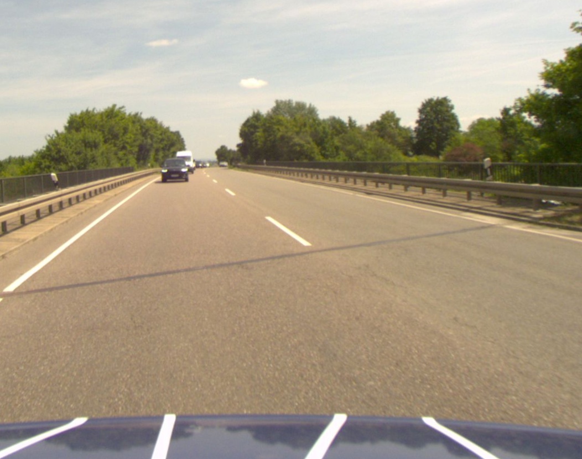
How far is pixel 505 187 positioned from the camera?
17.8m

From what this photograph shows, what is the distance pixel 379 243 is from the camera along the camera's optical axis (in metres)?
10.9

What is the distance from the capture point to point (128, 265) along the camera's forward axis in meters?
7.80

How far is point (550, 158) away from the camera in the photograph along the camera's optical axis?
17.9m

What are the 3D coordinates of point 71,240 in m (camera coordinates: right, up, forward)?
(-4.73, -0.28, 10.10)

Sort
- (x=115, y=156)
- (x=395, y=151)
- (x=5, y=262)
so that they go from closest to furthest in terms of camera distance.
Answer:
(x=5, y=262), (x=115, y=156), (x=395, y=151)

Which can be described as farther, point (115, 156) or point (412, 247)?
point (115, 156)

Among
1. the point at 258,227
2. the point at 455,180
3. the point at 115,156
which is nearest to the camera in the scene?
the point at 258,227

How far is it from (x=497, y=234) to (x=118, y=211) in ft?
34.1

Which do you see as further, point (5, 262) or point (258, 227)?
point (258, 227)

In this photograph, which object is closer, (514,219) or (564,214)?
(564,214)

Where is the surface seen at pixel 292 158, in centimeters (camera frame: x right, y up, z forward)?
(-48, 859, 6121)

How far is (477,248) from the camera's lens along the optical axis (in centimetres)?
1065

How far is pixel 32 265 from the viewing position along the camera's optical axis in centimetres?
758

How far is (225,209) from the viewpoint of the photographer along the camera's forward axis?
17.7 meters

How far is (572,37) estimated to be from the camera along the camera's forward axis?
53.7 feet

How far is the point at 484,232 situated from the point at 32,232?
33.8 feet

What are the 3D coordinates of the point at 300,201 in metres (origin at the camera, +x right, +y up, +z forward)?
(0.11, 1.14, 20.69)

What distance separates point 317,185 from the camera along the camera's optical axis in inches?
1201

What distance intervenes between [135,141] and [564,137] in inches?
2054

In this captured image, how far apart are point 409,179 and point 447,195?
5.28m

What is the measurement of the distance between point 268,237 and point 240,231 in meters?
1.16

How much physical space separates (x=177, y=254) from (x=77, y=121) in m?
51.6
